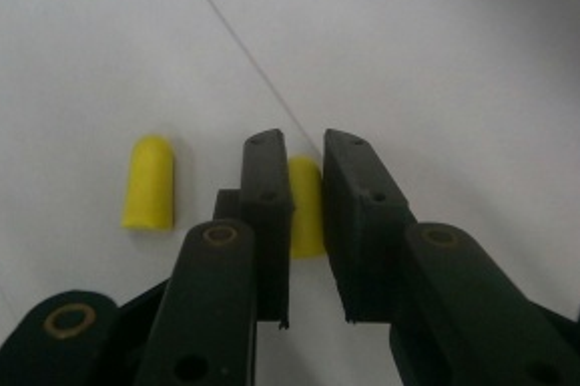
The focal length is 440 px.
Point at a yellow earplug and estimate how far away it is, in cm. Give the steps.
Position in the image: (306, 208)
Edge pixels: (305, 157), (308, 256)
Size in pixels = √((308 - 305)² + (256 - 157)²) = 99 px
Physical size ≈ 2.2 cm
Distance = focal length × physical size / size in pixels = 440 × 2.2 / 99 = 9.8 cm
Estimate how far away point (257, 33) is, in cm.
12.7
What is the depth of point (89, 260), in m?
0.118
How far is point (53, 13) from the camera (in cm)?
13.2
